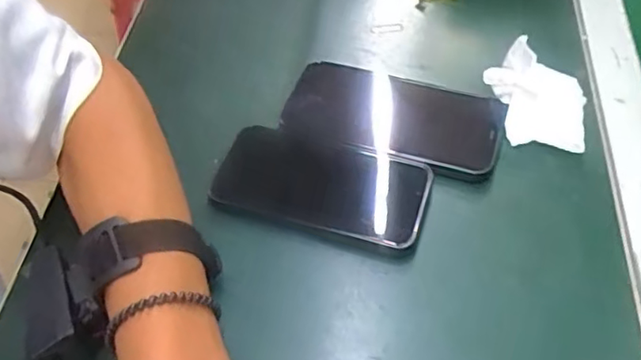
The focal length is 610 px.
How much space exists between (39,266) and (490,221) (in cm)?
29.5

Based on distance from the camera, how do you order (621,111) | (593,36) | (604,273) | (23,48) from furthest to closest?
1. (593,36)
2. (621,111)
3. (604,273)
4. (23,48)

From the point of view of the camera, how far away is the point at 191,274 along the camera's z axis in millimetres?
351

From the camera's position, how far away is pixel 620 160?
0.441 m

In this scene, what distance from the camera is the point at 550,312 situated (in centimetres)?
37.8

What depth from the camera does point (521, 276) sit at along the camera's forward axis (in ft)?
1.291

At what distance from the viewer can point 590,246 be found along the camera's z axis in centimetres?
39.8

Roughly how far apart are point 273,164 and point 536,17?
0.270 meters

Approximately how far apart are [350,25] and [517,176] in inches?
7.89

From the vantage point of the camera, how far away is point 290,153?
1.492ft

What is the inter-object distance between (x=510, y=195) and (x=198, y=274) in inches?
8.74

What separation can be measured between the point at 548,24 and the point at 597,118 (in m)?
0.110

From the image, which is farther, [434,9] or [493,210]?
[434,9]

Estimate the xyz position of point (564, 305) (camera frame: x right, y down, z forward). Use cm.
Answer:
(15.3, 7.9, 37.8)

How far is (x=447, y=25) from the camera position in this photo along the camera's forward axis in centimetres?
53.5

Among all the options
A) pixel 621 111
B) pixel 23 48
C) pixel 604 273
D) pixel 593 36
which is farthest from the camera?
pixel 593 36

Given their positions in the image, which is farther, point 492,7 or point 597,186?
point 492,7

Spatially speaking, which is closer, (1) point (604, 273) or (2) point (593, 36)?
(1) point (604, 273)

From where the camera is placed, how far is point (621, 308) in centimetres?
37.1

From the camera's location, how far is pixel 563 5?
535 millimetres

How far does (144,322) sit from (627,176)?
34.1 cm

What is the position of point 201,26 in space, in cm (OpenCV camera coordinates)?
(-10.7, -13.8, 54.7)

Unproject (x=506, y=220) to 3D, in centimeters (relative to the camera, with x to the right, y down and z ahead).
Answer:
(12.8, 2.8, 41.7)
